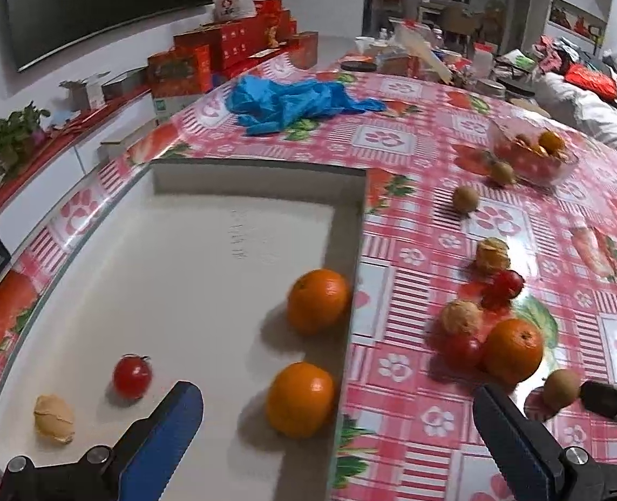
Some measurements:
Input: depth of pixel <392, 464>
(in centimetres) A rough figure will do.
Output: 14 cm
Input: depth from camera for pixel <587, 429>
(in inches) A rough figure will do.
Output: 5 in
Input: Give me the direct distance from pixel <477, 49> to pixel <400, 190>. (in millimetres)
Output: 803 mm
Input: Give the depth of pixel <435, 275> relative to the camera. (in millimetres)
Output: 230 mm
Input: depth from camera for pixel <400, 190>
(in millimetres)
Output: 307 mm
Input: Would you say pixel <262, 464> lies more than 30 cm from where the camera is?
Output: No
